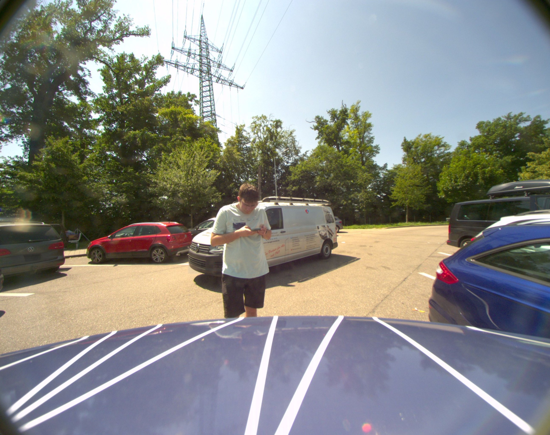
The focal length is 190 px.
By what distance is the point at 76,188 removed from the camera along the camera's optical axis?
11.8 metres

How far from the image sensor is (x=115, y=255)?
22.9ft

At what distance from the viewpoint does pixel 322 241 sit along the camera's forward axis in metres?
6.52

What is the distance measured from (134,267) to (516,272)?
29.5ft

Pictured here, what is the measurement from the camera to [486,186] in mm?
23074

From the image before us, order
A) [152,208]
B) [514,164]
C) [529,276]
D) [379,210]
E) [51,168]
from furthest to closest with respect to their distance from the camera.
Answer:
[514,164]
[379,210]
[152,208]
[51,168]
[529,276]

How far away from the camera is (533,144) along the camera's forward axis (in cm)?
4344

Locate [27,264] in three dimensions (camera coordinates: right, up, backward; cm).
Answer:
(-653, -117, -508)

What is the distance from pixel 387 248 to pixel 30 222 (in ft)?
85.5

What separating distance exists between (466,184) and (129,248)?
3391 cm

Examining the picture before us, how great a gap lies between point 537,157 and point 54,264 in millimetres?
27766

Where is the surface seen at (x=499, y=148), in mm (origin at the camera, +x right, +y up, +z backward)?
(52784, 16742, -45565)

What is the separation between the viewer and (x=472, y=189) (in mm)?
24039

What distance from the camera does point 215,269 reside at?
6.15 feet

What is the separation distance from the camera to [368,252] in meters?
8.49

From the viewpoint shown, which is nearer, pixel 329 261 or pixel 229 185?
pixel 329 261

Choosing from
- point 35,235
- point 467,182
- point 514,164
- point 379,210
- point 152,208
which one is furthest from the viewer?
point 514,164

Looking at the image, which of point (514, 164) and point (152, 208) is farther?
point (514, 164)

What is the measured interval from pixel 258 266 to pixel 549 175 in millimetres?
22456

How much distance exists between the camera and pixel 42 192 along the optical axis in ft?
36.9

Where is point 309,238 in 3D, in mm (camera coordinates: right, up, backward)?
(1045, -578, -5980)

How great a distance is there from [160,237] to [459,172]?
33479 millimetres

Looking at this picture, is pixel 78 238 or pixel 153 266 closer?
pixel 153 266
